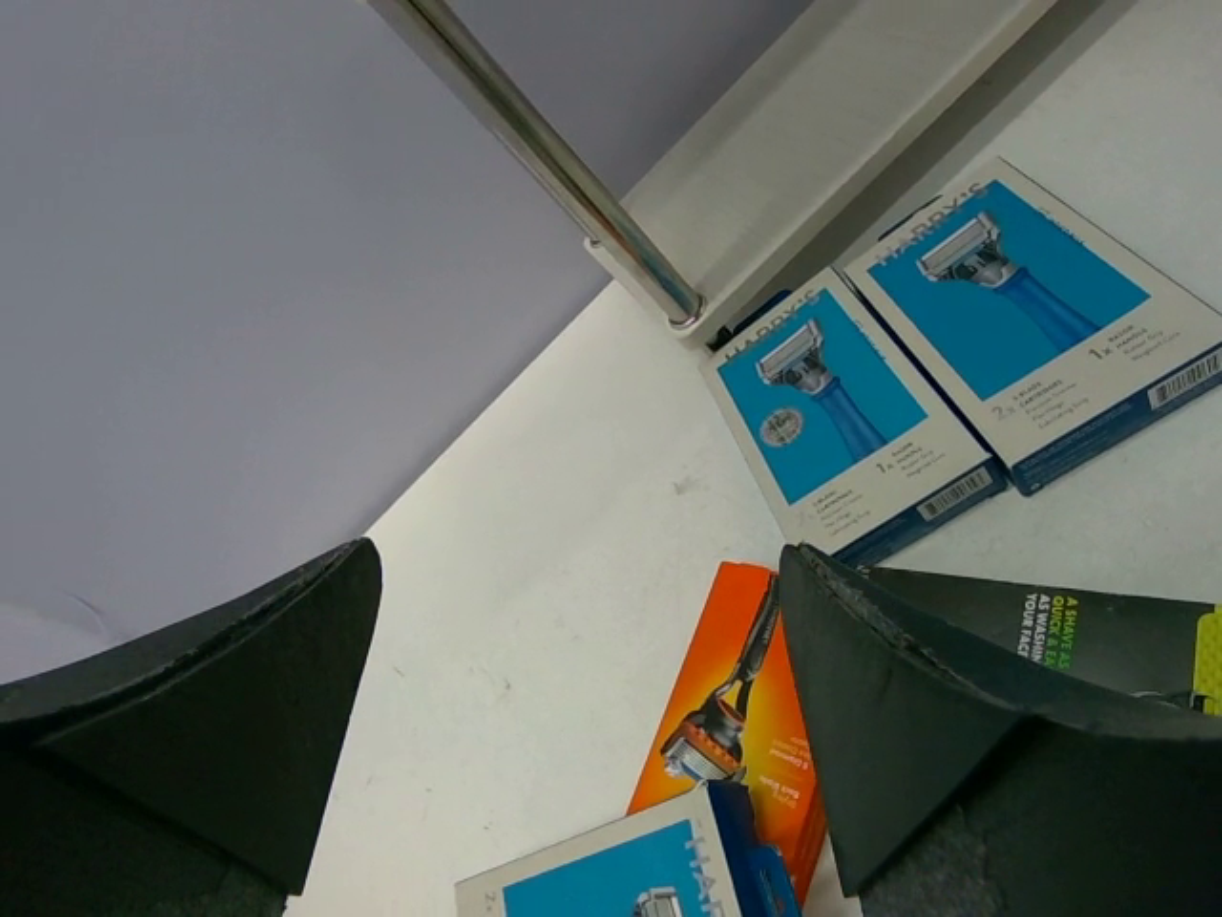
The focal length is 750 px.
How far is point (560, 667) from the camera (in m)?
0.525
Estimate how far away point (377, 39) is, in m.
0.538
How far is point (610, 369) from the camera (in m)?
0.648
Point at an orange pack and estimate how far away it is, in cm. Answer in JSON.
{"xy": [732, 721], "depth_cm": 40.0}
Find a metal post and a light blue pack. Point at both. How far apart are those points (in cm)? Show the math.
Metal post: at (430, 37), depth ≈ 36.3 cm
Light blue pack: at (1058, 342), depth ≈ 37.8 cm
Difference across the image ≈ 34.8 cm
Depth difference = 37.8 − 36.3 = 1.5 cm
Total distance = √(difference across the image² + depth difference²) = √(34.8² + 1.5²) = 34.8 cm
